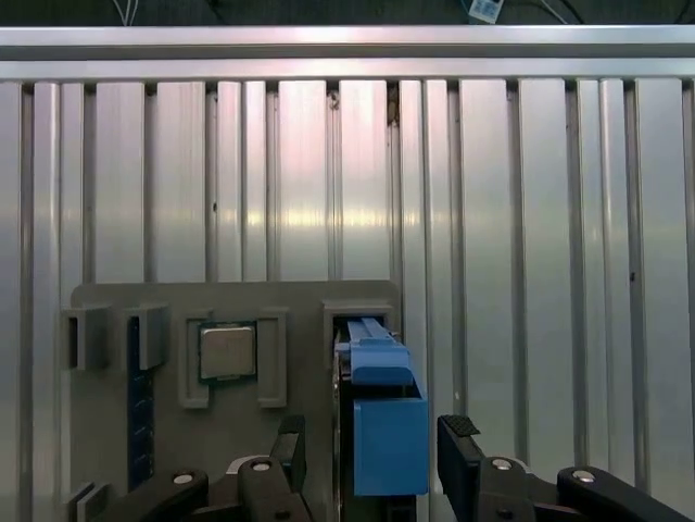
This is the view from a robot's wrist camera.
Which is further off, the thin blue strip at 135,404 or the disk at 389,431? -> the thin blue strip
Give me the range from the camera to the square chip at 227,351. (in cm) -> ~26.0 cm
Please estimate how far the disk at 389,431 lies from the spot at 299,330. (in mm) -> ~156 mm
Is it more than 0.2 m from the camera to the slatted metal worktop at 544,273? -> yes
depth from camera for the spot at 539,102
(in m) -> ~0.288 m
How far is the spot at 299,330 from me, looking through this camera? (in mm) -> ~269 mm
